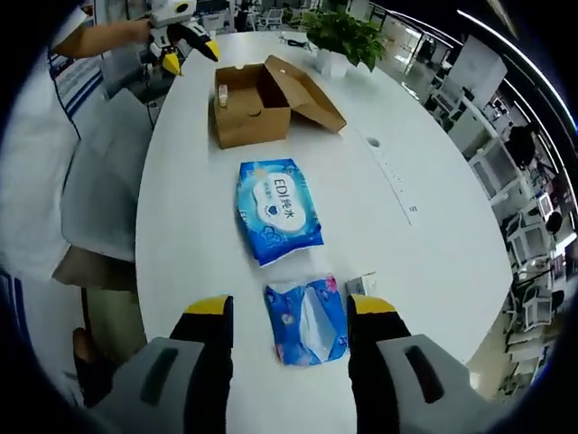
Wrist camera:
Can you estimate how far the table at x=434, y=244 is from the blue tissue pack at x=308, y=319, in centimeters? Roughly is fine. 36 cm
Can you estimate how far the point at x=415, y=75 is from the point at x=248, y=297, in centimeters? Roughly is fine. 590 cm
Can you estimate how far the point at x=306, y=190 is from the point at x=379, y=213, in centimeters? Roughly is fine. 17 cm
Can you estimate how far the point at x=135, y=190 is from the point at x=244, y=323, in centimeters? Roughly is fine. 37 cm
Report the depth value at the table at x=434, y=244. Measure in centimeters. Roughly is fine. 35 cm
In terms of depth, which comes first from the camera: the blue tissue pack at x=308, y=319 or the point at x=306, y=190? The blue tissue pack at x=308, y=319
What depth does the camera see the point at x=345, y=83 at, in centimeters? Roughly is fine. 64 cm
